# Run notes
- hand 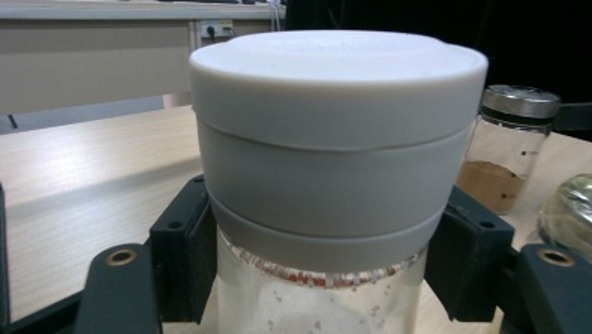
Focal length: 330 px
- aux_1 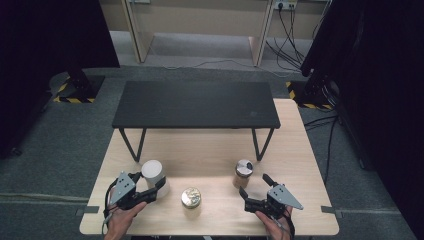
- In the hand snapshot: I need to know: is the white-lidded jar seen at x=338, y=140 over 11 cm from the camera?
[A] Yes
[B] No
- [B] No
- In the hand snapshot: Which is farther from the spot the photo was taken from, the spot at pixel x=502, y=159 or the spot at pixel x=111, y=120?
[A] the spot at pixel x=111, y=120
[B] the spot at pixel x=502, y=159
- [A] the spot at pixel x=111, y=120
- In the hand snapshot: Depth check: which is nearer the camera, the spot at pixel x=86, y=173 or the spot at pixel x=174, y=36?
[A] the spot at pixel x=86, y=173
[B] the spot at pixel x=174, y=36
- [A] the spot at pixel x=86, y=173
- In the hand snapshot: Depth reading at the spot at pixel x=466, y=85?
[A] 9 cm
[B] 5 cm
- [B] 5 cm
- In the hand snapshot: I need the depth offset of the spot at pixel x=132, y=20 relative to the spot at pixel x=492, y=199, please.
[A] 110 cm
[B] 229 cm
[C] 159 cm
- [A] 110 cm
